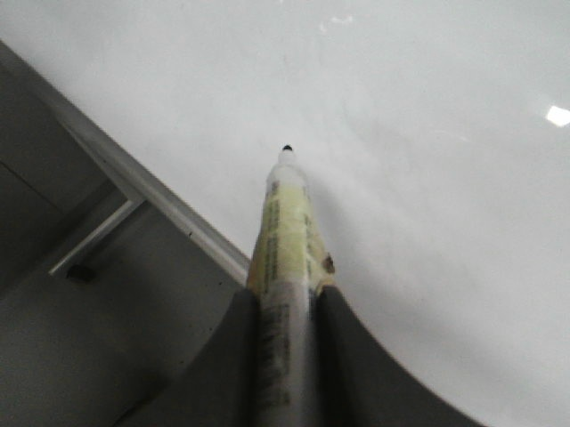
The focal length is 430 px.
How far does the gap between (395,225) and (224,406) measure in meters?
0.166

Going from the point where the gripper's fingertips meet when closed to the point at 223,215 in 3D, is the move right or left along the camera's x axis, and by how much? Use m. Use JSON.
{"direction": "left", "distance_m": 0.043}

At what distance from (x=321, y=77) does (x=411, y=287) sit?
0.116 metres

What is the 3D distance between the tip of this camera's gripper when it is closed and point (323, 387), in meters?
0.027

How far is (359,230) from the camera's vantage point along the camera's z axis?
23.1 centimetres

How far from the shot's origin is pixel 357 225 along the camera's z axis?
0.231 metres

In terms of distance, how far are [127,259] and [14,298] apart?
0.319 metres

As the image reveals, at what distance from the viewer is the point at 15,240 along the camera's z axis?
117.4 centimetres

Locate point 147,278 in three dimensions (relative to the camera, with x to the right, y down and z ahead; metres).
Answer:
(-0.384, 0.203, 1.188)

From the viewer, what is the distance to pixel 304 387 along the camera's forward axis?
0.086m

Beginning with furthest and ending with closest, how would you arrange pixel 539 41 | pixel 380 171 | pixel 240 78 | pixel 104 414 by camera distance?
pixel 104 414, pixel 240 78, pixel 380 171, pixel 539 41

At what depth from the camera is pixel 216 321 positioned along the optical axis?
3.658 feet

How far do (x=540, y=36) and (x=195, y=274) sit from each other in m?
1.102

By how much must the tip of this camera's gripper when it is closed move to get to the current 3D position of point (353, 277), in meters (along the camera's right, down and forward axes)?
(0.035, 0.008, 0.124)

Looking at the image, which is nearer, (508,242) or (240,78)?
(508,242)

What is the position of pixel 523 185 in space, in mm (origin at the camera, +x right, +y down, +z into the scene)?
(96, -8, 180)

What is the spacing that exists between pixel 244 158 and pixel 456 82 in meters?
0.129

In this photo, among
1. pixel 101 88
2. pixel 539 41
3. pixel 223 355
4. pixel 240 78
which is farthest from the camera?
pixel 101 88

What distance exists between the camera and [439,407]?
0.065 metres

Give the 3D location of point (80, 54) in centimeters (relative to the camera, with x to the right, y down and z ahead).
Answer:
(-15.9, -11.5, 33.6)

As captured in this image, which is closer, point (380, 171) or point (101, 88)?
point (380, 171)

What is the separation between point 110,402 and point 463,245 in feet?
3.585

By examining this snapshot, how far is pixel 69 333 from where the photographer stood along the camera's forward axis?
114.5 cm

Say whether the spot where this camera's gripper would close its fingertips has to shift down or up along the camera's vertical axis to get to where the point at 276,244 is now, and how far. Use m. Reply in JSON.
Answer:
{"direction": "up", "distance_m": 0.021}

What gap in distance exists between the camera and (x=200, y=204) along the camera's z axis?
11.75 inches

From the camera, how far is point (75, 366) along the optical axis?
1106 millimetres

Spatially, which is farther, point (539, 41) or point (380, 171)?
point (380, 171)
